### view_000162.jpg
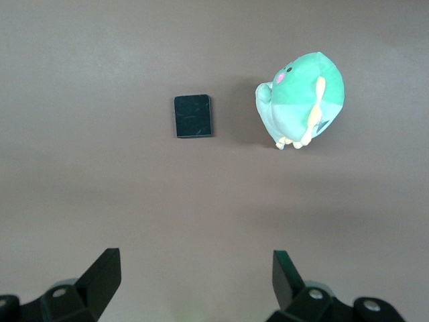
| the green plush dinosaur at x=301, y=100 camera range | 35.4cm |
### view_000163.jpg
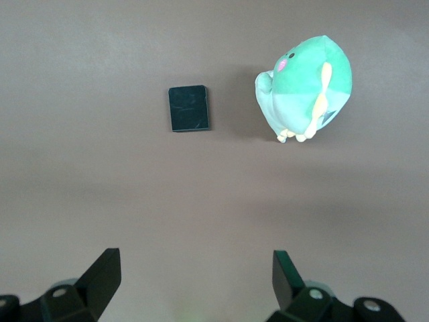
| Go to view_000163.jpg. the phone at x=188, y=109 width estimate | 7.6cm |
